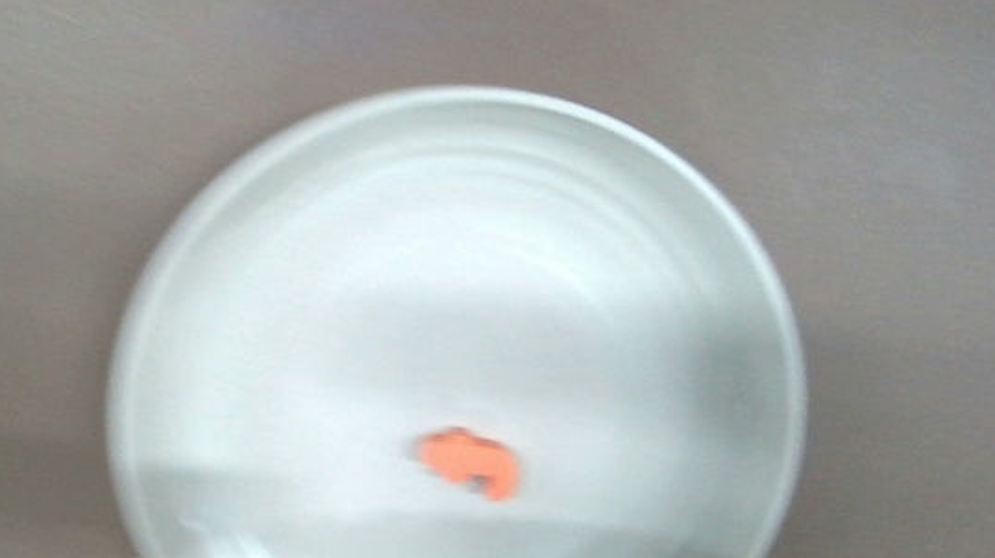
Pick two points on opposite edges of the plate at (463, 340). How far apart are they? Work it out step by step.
Physical span ≈ 19.8 cm
Opposite edges: (121, 329), (802, 441)
Span in pixels = √((802 − 121)² + (441 − 329)²) = 690 px
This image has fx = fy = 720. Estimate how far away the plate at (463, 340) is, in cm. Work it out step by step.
Distance = focal length × physical span ÷ span in pixels = 720 × 19.8 ÷ 690 = 20.7 cm
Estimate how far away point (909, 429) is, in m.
0.236
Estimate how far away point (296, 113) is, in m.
0.206
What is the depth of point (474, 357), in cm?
22.1
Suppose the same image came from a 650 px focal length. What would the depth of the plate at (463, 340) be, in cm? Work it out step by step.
Distance = focal length × physical span ÷ span in pixels = 650 × 19.8 ÷ 690 = 18.7 cm
